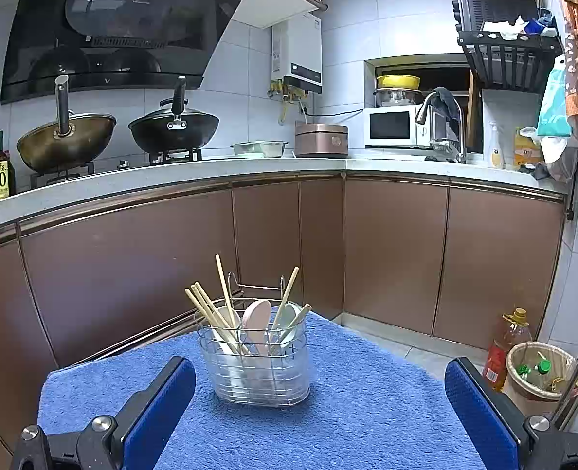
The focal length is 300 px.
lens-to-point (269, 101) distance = 158.0cm
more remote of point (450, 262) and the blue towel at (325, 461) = point (450, 262)
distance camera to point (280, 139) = 169.7cm
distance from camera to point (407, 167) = 103.5cm
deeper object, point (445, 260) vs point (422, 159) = point (422, 159)
